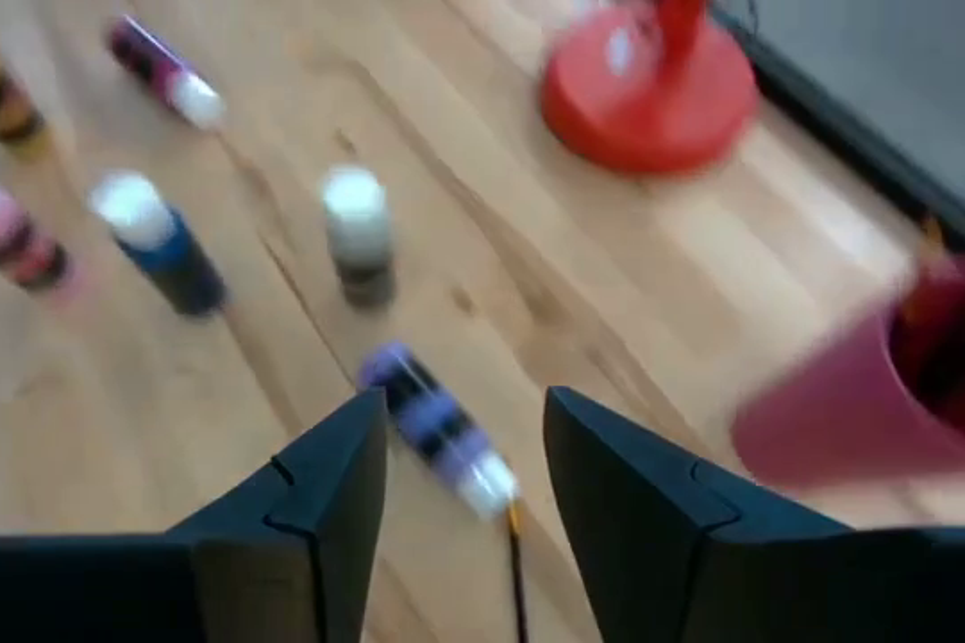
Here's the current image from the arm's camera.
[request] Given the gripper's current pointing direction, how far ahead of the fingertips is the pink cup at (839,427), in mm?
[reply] 105
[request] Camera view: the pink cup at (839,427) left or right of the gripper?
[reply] right
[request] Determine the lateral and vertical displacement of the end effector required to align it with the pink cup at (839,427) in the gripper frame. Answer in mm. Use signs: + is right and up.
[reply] [156, -68]
